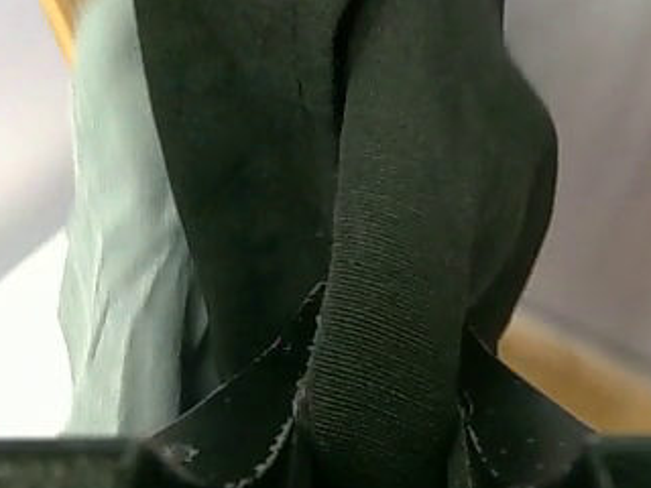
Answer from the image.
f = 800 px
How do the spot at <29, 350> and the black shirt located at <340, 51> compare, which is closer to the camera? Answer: the black shirt located at <340, 51>
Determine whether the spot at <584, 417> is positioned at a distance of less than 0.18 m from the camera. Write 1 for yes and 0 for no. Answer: 1
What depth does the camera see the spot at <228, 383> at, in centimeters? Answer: 9.9 cm
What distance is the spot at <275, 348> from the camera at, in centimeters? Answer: 11.2 cm
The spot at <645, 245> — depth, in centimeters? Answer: 54.3 cm
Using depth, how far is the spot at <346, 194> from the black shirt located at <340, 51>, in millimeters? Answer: 24 mm
